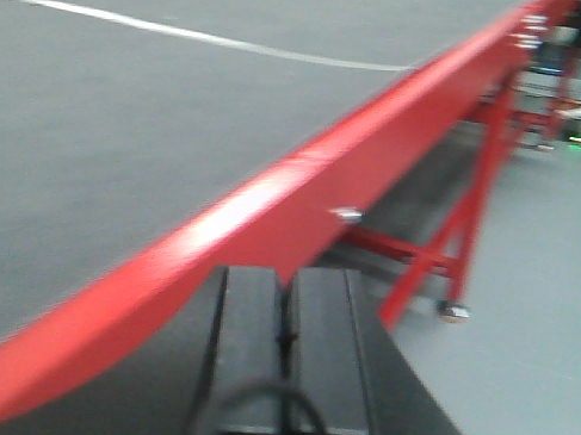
Compute the norm of the vector from the spot at (72, 339) to the spot at (481, 403). In cm, please.
My estimate is 159.5 cm.

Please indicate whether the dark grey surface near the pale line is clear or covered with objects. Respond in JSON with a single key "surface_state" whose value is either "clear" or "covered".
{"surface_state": "clear"}

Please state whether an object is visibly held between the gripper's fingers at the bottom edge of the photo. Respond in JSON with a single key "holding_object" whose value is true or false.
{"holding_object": false}

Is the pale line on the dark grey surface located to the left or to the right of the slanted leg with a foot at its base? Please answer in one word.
Left

